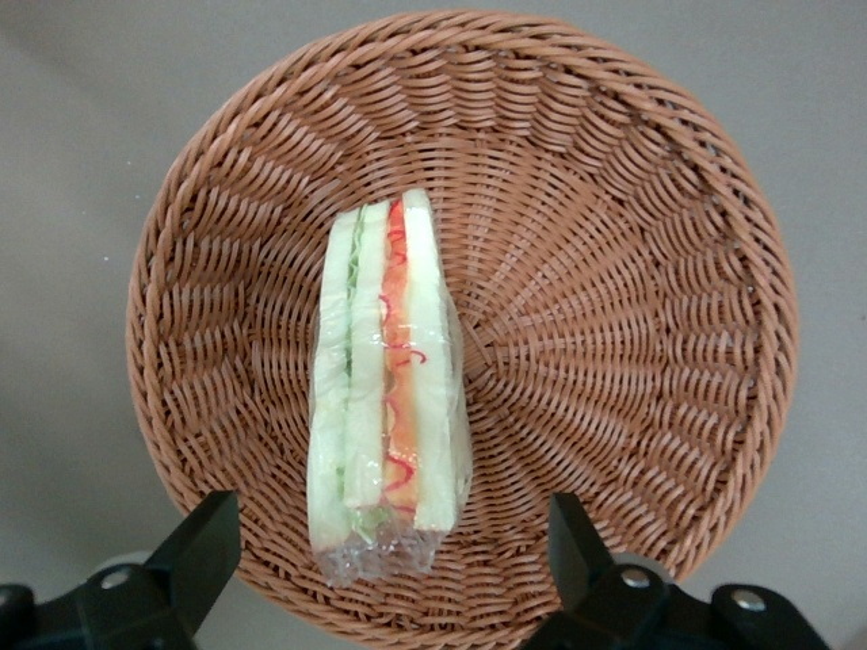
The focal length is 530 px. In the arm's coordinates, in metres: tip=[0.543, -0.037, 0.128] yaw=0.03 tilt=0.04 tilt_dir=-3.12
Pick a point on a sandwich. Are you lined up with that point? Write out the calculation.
Sandwich: at (386, 393)
Spot straight below the gripper: (399, 495)
Offset right in the picture ≈ -0.006 m
Offset up in the picture ≈ 0.027 m
Picture right, in the arm's axes = (cos(yaw), sin(yaw)) = (cos(0.03), sin(0.03)) = (1.000, 0.030)
Picture up, in the arm's axes = (-sin(yaw), cos(yaw)) = (-0.030, 1.000)
Move = offset right × picture right + offset up × picture up = -0.006 × (1.000, 0.030) + 0.027 × (-0.030, 1.000) = (-0.007, 0.027) m
Goal = tip + move = (0.543, -0.037) + (-0.007, 0.027) = (0.536, -0.010) m
Distance to move = √((-0.007)² + 0.027²) = 0.028 m
Lined up (within 0.02 m)? 0.028 ≥ 0.02, so no
